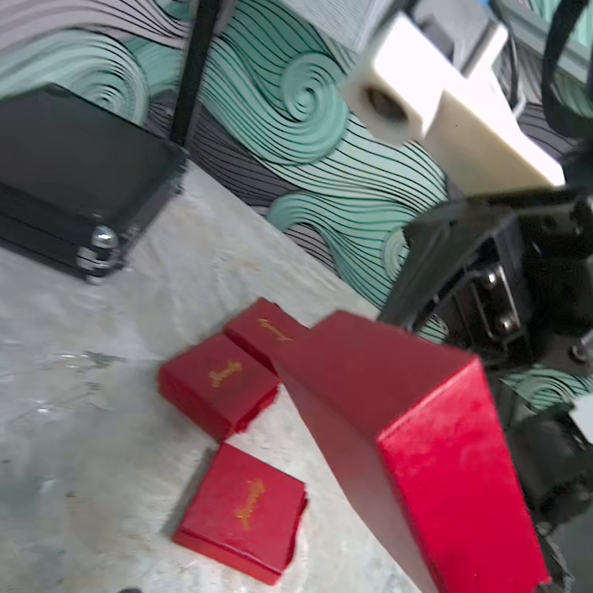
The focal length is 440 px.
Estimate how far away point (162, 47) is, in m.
0.710
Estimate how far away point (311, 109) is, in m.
0.718
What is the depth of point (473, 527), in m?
0.114
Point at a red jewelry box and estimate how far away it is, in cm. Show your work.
Position in the image: (213, 381)
Edges: (181, 354), (255, 416)
Size in the image = √((255 - 181)² + (416 - 354)²) = 97 px
Physical size ≈ 8.8 cm
Depth = focal length × physical size / size in the image = 440 × 8.8 / 97 = 39.9 cm
